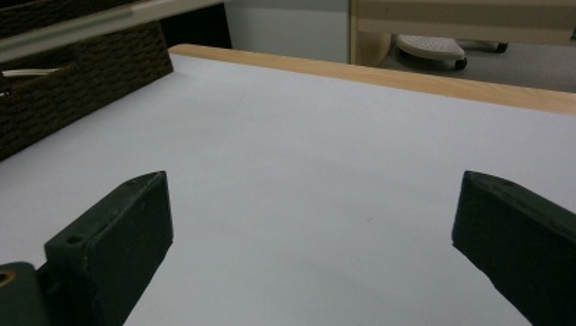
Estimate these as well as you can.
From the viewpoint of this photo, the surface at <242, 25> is 1.745 m away.
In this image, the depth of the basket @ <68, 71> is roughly 0.408 m.
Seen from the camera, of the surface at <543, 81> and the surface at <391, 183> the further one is the surface at <543, 81>.
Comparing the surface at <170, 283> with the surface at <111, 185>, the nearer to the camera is the surface at <170, 283>.
